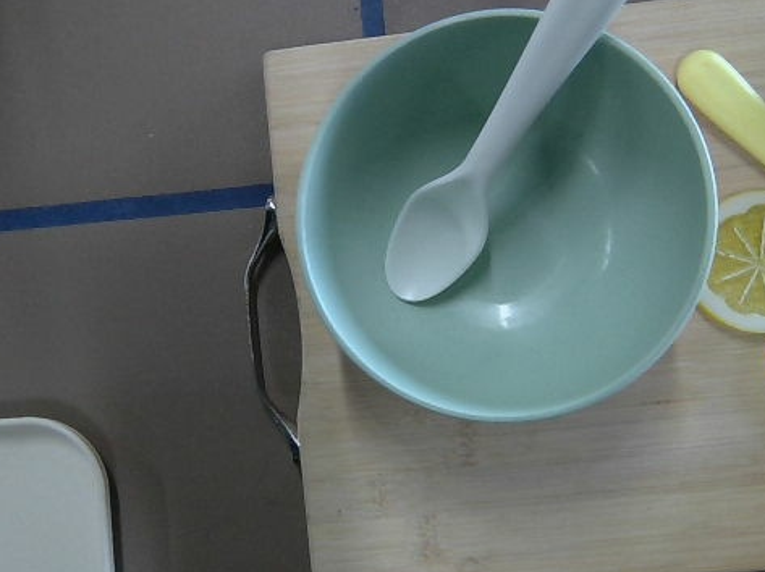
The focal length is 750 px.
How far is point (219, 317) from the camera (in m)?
0.341
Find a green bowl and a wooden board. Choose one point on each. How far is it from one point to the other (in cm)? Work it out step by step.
Green bowl: at (579, 290), depth ~ 28.6 cm
Wooden board: at (667, 482), depth ~ 31.2 cm
Gap in the image plane ~ 9.1 cm
Depth gap = 31.2 - 28.6 = 2.6 cm
Distance = sqrt(gap in the image plane**2 + depth gap**2) = sqrt(9.1**2 + 2.6**2) = 9.5 cm
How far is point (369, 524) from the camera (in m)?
0.319
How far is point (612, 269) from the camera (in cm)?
27.9
